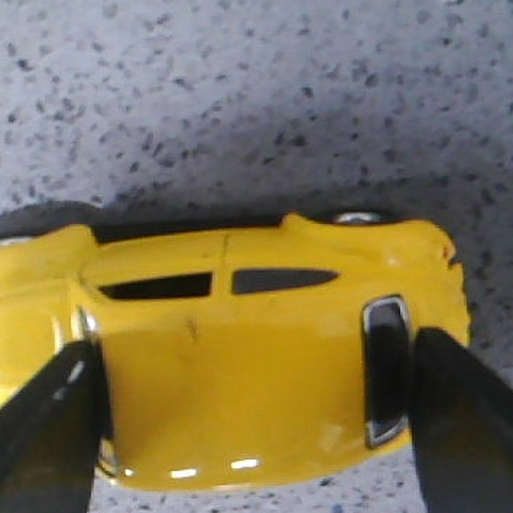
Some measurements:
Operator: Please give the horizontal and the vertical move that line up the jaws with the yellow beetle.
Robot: 0.3cm left, 0.9cm up
